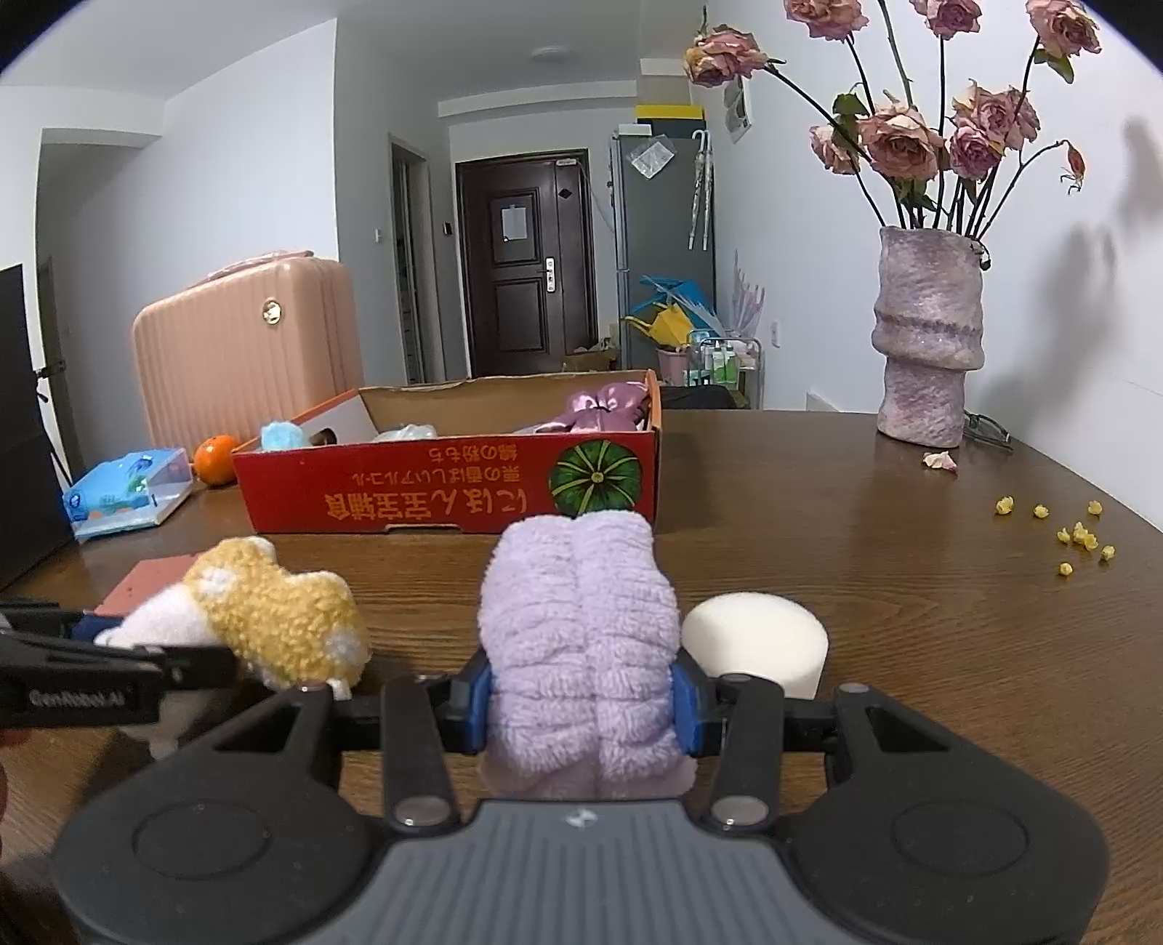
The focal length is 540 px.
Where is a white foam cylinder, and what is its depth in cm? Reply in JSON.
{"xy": [757, 634], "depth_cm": 20.4}
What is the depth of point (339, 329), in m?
0.588
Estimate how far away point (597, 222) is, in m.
4.205
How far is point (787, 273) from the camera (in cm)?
156.3
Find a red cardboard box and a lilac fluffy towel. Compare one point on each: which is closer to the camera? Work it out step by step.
Red cardboard box: at (482, 477), depth: about 34.8 cm
Lilac fluffy towel: at (579, 611), depth: about 12.8 cm
Comparison: 12.8 < 34.8
Closer to the camera: lilac fluffy towel
